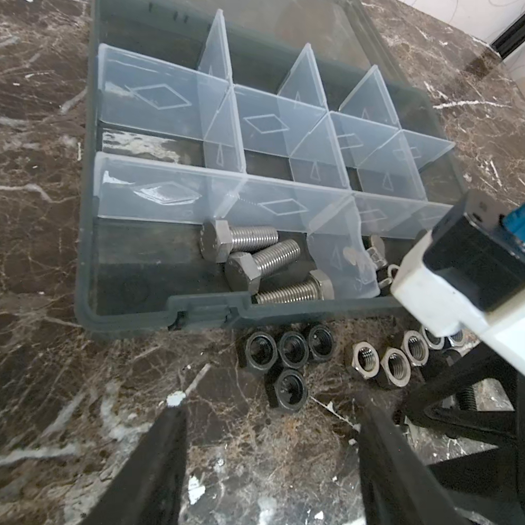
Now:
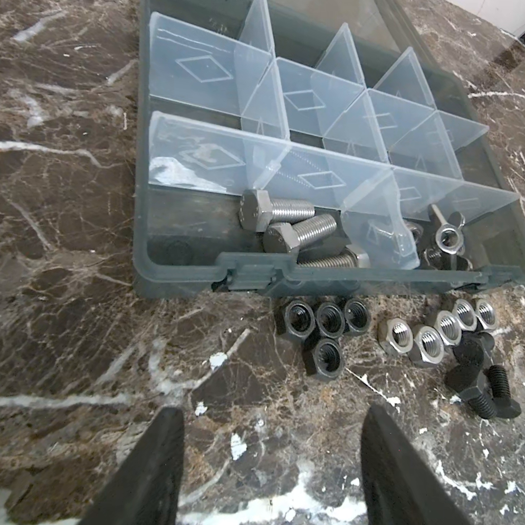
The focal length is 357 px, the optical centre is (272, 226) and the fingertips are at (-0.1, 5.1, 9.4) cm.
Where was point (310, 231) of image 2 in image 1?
[271, 259]
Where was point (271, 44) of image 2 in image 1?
[229, 71]
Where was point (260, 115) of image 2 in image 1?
[221, 140]
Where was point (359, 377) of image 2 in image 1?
[324, 405]
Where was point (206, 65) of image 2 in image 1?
[162, 92]
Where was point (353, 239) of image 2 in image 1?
[319, 263]
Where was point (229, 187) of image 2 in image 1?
[188, 217]
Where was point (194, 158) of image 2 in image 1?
[146, 194]
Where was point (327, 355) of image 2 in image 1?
[290, 385]
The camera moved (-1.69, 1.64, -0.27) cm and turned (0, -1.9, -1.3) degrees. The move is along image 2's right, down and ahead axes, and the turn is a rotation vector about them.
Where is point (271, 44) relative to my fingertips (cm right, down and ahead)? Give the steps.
In image 1: (229, 71)
Lens distortion: small
With the camera's turn undone = (229, 71) rotated by (0, 1.9, 1.3) degrees = (244, 71)
Parallax in x = 244 - 271 = -27 px
Pixels from centre = 244 - 272 = -28 px
Depth = (focal length × move right - pixels from centre × move ahead) / parallax = (357 × (-1.69) - (-28) × (-0.27)) / (-27) = (-603.33 - 7.56) / (-27) = -610.89 / (-27) = 22.6 cm
Right of the camera ≈ 0.0 cm
Down from the camera ≈ -10.8 cm
From the fingertips = (right, down, depth) - fingertips = (0.0, -10.8, 22.6) - (-0.1, 5.1, 9.4) = (0.1, -15.9, 13.2) cm
Between the fingers? no
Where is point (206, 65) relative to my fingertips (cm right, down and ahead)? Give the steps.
In image 1: (162, 92)
Lens distortion: small
With the camera's turn undone = (162, 92) rotated by (0, 1.9, 1.3) degrees = (178, 91)
Parallax in x = 178 - 206 = -28 px
Pixels from centre = 178 - 272 = -94 px
Depth = (focal length × move right - pixels from centre × move ahead) / parallax = (357 × (-1.69) - (-94) × (-0.27)) / (-28) = (-603.33 - 25.38) / (-28) = -628.71 / (-28) = 22.5 cm
Right of the camera ≈ -4.1 cm
Down from the camera ≈ -9.5 cm
From the fingertips = (right, down, depth) - fingertips = (-4.1, -9.5, 22.5) - (-0.1, 5.1, 9.4) = (-4.0, -14.6, 13.1) cm
Between the fingers? no
